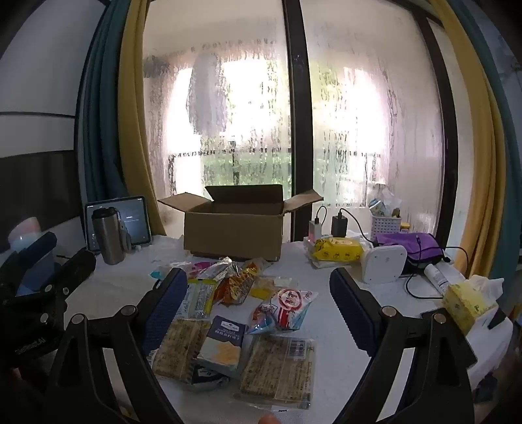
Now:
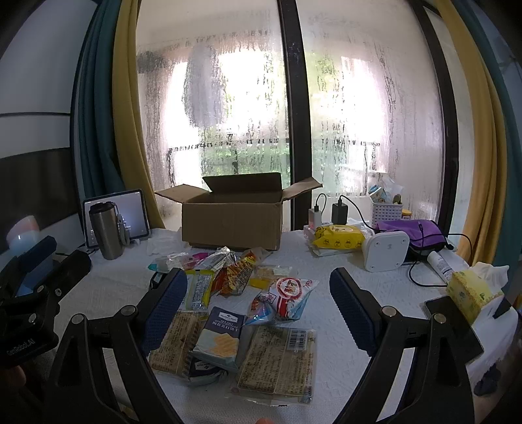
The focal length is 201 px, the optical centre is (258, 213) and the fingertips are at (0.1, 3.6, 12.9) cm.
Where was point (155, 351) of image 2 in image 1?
[158, 355]
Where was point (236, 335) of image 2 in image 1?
[238, 343]
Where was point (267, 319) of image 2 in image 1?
[268, 328]
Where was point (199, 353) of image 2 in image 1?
[202, 360]
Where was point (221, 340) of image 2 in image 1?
[223, 348]
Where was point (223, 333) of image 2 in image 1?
[225, 341]
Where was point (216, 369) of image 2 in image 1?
[218, 376]
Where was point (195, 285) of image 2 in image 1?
[198, 294]
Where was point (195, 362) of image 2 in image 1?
[198, 369]
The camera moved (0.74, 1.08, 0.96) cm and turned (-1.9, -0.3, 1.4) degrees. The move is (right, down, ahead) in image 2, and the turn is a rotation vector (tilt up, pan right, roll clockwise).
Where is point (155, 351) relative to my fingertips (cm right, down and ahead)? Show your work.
Same point in image 1: (158, 355)
Lens distortion: too large to triangulate
Estimated depth ≈ 19.1 cm
Right of the camera ≈ -13.5 cm
Down from the camera ≈ 18.1 cm
From the fingertips = (right, down, depth) − fingertips = (-13.5, 18.1, 19.1) − (0.1, 3.6, 12.9) = (-13.6, 14.5, 6.2) cm
Is that point where the fingertips would close? no
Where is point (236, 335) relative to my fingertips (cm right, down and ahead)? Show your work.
Same point in image 1: (238, 343)
Lens distortion: too large to triangulate
Estimated depth ≈ 24.1 cm
Right of the camera ≈ -3.0 cm
Down from the camera ≈ 16.9 cm
From the fingertips = (right, down, depth) − fingertips = (-3.0, 16.9, 24.1) − (0.1, 3.6, 12.9) = (-3.1, 13.3, 11.2) cm
Is that point where the fingertips would close? no
